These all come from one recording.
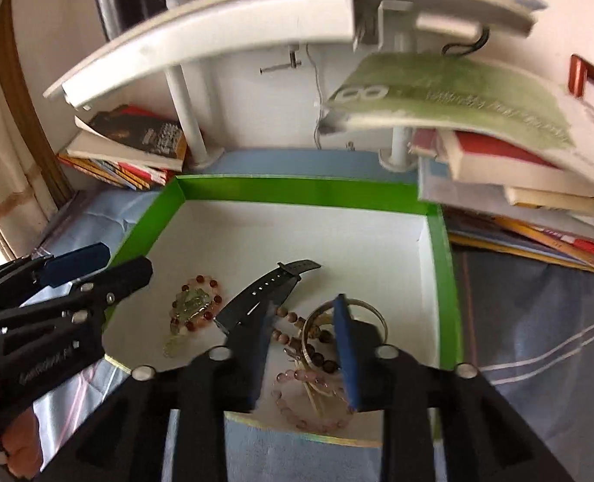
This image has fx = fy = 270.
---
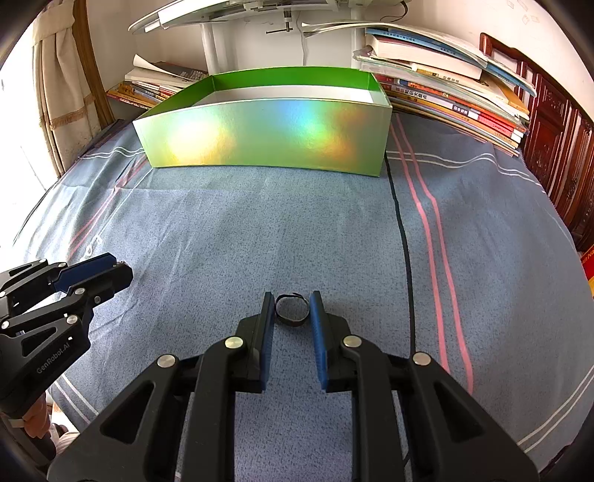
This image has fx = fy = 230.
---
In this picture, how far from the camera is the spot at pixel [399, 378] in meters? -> 0.062 metres.
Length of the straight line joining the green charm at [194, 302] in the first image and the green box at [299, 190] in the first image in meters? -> 0.150 metres.
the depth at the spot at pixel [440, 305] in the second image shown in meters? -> 0.122 metres.
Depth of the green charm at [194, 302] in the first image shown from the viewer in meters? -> 0.241 metres.
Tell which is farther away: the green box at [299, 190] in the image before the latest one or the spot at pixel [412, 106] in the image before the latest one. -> The green box at [299, 190] in the image before the latest one.
